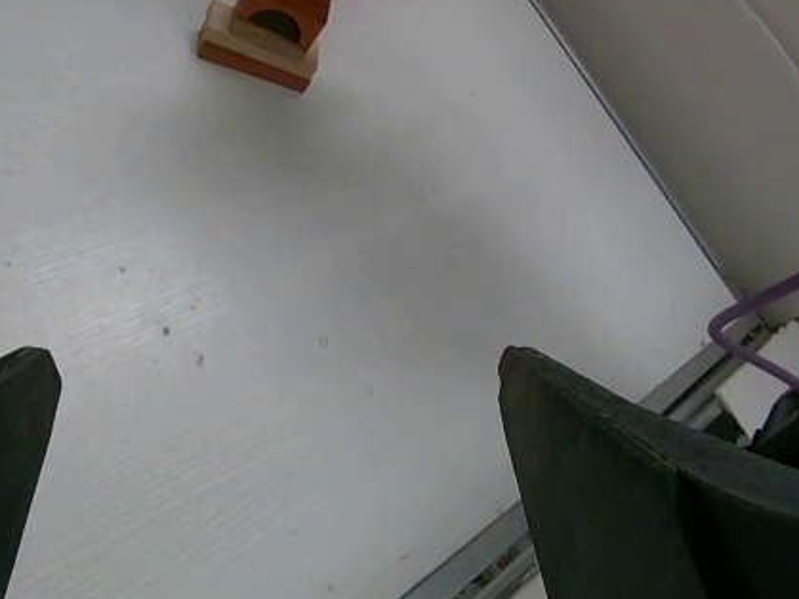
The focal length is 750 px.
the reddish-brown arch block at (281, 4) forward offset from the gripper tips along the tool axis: 39.7 cm
